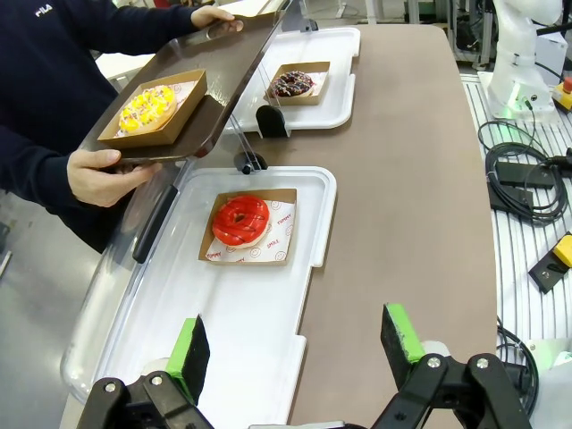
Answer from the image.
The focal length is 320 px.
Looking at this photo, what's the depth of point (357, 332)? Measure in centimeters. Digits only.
39.9
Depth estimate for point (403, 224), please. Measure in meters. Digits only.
0.467
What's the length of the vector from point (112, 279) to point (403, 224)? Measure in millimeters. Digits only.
402
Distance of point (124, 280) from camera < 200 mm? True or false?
false
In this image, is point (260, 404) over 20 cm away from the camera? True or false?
true
